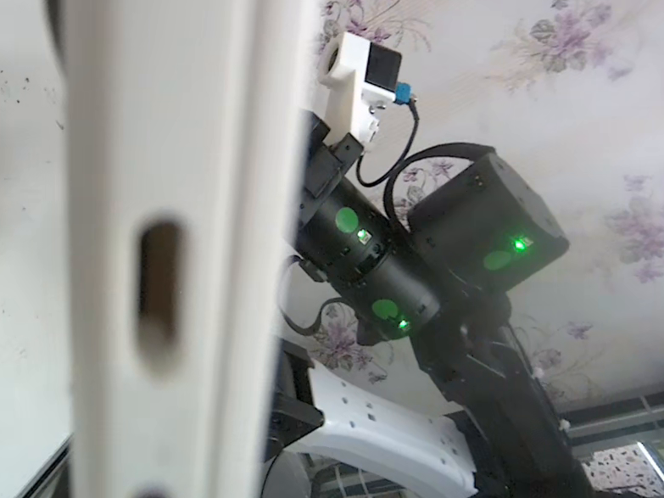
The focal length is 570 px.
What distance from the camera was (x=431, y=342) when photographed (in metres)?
0.42

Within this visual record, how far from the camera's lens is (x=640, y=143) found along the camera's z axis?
0.78m

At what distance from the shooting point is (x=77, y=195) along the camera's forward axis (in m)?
0.04

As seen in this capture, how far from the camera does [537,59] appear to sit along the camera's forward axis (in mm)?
764

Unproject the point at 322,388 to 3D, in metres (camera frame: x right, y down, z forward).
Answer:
(-0.014, 0.105, 0.509)

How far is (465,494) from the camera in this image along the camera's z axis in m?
0.60

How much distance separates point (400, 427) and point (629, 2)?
0.52 m

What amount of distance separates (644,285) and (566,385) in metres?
0.14

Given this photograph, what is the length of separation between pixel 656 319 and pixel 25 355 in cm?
70.8

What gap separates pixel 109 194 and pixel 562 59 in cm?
79.9

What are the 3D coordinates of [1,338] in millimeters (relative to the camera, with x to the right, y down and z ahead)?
(-238, 66, 381)

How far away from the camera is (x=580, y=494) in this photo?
1.928 ft

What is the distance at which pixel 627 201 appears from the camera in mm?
794

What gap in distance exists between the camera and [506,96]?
2.547ft

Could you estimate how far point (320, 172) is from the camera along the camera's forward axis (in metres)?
0.36

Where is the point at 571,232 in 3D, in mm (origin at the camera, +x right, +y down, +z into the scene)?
(264, -26, 808)
